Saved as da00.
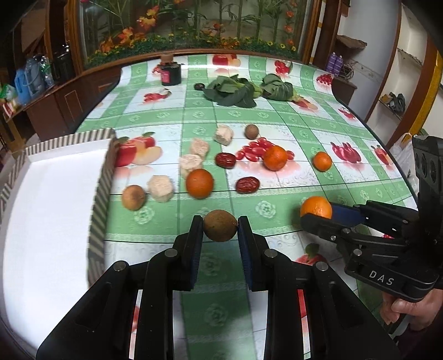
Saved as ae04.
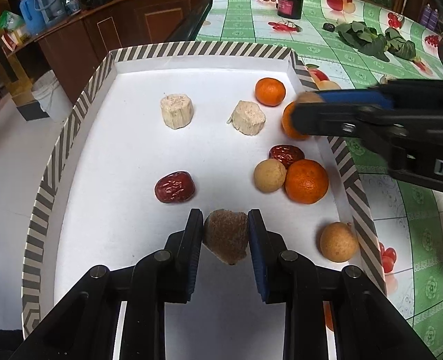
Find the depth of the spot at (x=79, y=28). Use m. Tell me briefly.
Somewhere near 0.779 m.
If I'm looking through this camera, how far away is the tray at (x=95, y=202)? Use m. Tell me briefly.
Depth: 0.147 m.
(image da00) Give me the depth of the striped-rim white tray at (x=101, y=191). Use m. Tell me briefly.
It's about 0.153 m away.
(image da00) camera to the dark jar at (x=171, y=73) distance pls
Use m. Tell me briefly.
Its depth is about 0.369 m.
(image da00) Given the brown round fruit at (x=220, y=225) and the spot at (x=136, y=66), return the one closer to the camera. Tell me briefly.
The brown round fruit at (x=220, y=225) is closer.
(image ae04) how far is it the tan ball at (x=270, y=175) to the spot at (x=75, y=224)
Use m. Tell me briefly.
My estimate is 0.153 m.
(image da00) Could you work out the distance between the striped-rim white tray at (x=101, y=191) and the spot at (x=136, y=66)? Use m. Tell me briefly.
That's roughly 0.499 m.
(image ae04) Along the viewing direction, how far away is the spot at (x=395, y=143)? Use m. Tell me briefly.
Looks like 0.060 m.
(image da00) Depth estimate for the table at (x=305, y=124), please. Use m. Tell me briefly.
Roughly 0.317 m.
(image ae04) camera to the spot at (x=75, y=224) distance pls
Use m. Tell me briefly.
It's roughly 0.136 m from the lens.
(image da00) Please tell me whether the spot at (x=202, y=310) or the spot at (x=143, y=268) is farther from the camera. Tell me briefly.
The spot at (x=202, y=310).
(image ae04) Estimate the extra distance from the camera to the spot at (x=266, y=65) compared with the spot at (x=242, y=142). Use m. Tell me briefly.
By about 0.050 m.
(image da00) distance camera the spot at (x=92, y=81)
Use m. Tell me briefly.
The depth is 0.836 m.
